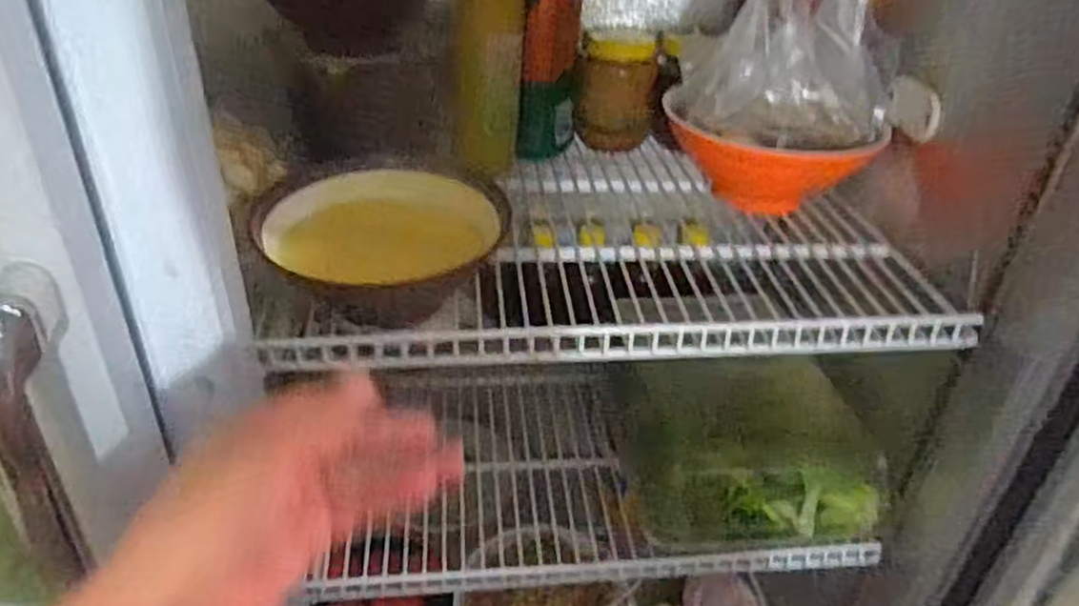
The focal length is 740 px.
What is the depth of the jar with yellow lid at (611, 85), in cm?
79.5
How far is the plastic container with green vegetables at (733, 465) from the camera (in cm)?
68.6
